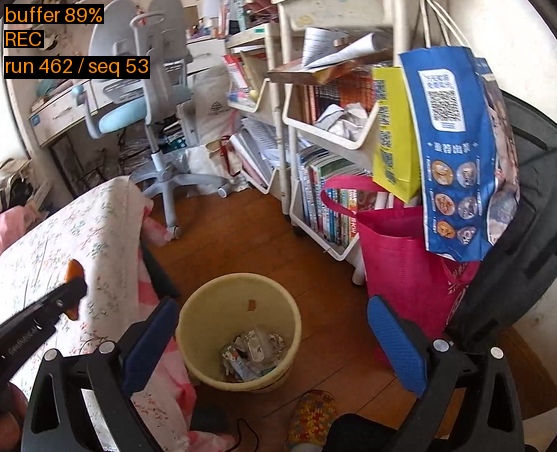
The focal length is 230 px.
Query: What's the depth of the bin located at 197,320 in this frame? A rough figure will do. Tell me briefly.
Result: 40 centimeters from the camera.
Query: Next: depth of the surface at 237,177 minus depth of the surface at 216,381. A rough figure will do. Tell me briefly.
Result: 78 centimeters more distance.
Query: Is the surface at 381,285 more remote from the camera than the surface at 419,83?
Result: Yes
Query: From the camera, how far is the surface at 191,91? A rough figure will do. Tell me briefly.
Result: Roughly 75 centimeters from the viewpoint.
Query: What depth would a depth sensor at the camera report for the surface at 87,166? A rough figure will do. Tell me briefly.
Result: I'd estimate 121 centimeters.
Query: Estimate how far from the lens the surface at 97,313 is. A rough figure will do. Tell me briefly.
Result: Depth: 18 centimeters.
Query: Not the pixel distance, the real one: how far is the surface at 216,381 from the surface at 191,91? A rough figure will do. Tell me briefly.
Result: 92 centimeters
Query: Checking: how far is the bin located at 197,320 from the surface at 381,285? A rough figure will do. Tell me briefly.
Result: The distance is about 36 centimeters.
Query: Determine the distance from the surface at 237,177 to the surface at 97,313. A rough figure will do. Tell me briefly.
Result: About 93 centimeters.
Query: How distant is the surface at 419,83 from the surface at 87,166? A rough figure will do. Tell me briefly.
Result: Just about 186 centimeters.
